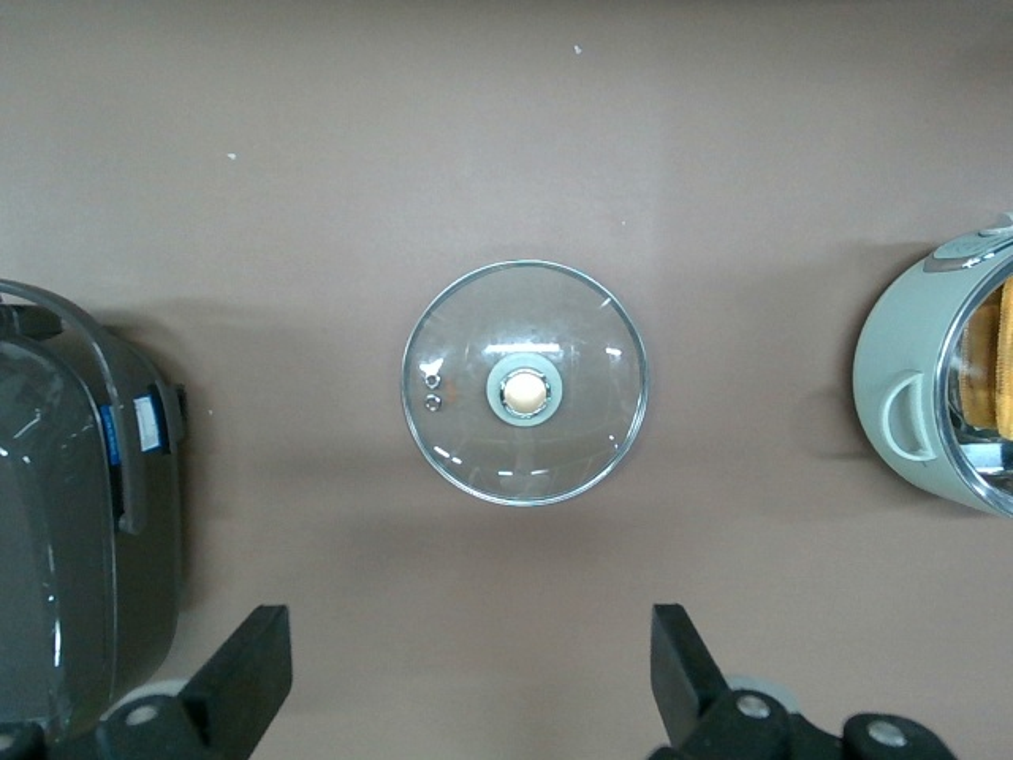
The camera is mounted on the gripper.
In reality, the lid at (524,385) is 240 millimetres wide.
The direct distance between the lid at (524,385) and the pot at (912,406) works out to 317 millimetres.
